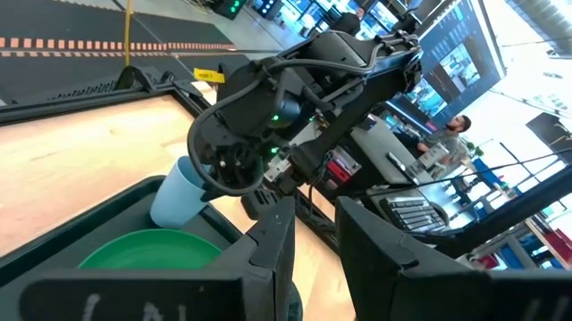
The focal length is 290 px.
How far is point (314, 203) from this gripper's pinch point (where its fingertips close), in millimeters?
671

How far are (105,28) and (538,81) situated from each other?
5435 mm

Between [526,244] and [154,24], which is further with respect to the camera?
[526,244]

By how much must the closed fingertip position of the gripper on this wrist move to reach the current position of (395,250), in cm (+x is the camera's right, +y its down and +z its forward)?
(1.4, 0.1, -4.4)

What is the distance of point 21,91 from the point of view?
4.399 ft

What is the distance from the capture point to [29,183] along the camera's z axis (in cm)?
36.7

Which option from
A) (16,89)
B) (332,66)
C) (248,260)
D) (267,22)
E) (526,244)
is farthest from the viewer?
(267,22)

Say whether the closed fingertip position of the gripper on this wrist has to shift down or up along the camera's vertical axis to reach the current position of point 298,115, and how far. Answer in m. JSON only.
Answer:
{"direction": "up", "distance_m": 0.072}

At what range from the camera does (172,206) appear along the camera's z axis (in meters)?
0.421

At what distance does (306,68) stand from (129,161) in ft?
1.181

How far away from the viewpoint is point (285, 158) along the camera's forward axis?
2.381ft

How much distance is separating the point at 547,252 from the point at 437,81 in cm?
372.0

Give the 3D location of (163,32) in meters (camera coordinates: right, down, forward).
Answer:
(-1.167, -1.221, 2.675)

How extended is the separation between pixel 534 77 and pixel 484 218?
497.9 cm

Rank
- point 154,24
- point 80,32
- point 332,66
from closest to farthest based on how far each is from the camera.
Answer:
point 332,66 → point 80,32 → point 154,24

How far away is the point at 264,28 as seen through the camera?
16.964 ft

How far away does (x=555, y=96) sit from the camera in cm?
409.8

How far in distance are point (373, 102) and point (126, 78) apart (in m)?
0.520

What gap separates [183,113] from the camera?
68.5cm

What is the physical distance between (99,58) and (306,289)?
2.031 metres

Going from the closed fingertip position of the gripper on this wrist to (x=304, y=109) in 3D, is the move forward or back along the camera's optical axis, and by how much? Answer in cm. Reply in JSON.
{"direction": "forward", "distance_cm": 20.6}

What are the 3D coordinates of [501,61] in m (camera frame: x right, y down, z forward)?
(0.860, -0.413, 1.153)

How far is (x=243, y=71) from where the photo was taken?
271 mm

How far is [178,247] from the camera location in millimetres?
420

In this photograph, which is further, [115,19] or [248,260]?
[115,19]

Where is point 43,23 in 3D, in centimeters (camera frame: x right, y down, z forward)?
(-148.6, -85.0, 173.8)

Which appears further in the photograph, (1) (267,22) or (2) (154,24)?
(1) (267,22)
